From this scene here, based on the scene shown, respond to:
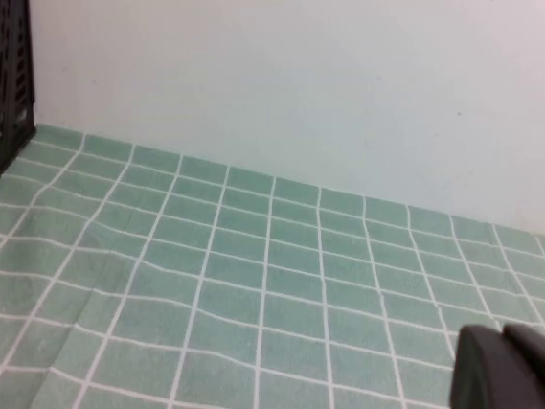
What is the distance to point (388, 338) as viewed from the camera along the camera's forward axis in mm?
392

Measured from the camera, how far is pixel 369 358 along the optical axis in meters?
0.370

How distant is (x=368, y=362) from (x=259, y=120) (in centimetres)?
25.3

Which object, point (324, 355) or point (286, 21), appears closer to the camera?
point (324, 355)

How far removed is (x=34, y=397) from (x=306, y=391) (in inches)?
5.70

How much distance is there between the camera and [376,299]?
16.81 inches

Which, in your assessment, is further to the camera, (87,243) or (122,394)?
(87,243)

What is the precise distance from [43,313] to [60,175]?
164 millimetres

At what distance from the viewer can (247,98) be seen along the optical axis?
0.521m

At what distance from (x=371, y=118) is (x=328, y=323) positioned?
216 mm

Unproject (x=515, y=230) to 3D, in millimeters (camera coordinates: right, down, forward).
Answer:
(242, 26, 586)

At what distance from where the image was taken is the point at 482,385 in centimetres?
9.1

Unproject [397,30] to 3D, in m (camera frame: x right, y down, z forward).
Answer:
(0.103, -0.144, 0.483)

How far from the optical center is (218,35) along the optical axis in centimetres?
49.2

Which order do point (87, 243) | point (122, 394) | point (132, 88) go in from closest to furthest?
point (122, 394)
point (87, 243)
point (132, 88)

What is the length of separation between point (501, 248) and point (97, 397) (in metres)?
0.396

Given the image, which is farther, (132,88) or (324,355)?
(132,88)

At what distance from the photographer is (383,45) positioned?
1.607 ft

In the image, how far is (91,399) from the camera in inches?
11.44

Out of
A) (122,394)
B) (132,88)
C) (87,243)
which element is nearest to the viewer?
(122,394)

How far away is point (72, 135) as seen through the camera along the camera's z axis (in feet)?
1.721

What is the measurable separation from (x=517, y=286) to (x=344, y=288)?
0.168 metres

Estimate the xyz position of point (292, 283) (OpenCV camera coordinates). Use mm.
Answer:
(15, 57, 417)
